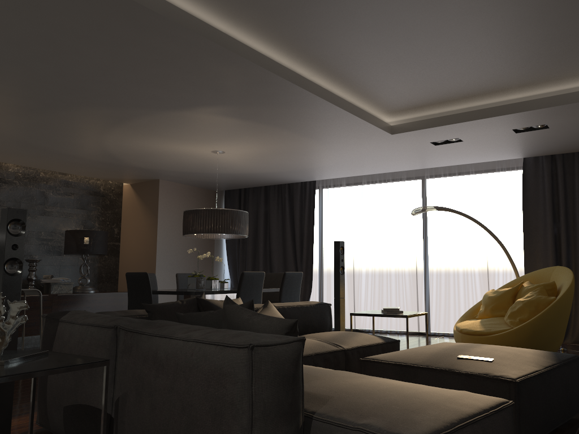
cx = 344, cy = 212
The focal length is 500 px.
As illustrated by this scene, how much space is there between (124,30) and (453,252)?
5679mm

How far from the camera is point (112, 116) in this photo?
4.94m

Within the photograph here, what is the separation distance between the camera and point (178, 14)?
316 centimetres

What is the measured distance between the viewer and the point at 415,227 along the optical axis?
7.91 metres

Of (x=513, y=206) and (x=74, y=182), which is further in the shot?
(x=74, y=182)

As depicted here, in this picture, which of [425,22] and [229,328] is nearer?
[229,328]

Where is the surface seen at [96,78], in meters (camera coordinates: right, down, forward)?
(-1.99, -1.07, 4.01)

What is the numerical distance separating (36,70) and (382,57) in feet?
8.88

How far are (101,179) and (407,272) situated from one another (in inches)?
208

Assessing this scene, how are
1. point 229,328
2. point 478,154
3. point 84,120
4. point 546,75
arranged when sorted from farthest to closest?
point 478,154, point 84,120, point 546,75, point 229,328

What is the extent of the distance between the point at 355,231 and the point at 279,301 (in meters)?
2.82

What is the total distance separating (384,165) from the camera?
724cm

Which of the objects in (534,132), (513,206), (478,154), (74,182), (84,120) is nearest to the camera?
(84,120)

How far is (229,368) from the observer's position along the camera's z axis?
176 centimetres

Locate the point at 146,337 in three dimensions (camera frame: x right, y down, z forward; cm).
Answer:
(-88, 56, 222)

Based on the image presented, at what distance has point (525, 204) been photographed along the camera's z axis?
6.85m

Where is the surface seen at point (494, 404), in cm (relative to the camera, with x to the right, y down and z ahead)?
(61, 78, 202)

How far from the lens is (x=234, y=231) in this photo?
5990mm

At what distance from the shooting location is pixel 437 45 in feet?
12.7

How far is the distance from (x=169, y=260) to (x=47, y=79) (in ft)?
15.1

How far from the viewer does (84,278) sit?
759cm

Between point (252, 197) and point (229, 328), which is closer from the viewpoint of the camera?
point (229, 328)

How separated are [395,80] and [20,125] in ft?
12.9
